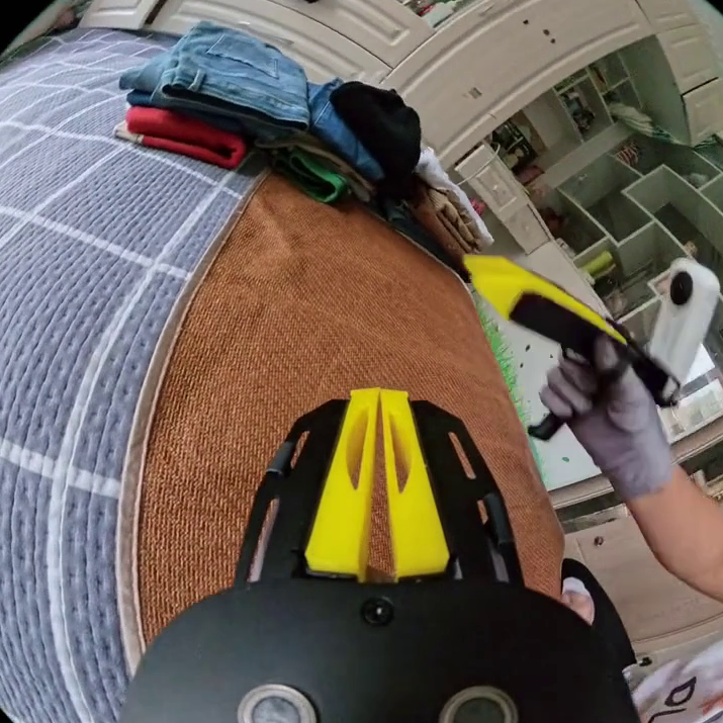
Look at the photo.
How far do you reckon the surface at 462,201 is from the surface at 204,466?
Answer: 1.17 m
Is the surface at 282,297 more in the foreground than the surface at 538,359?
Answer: Yes
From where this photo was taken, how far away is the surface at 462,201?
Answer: 0.98 m
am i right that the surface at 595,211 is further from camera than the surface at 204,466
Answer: Yes
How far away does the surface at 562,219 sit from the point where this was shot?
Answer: 2.47 m
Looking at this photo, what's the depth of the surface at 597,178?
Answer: 2.02 m
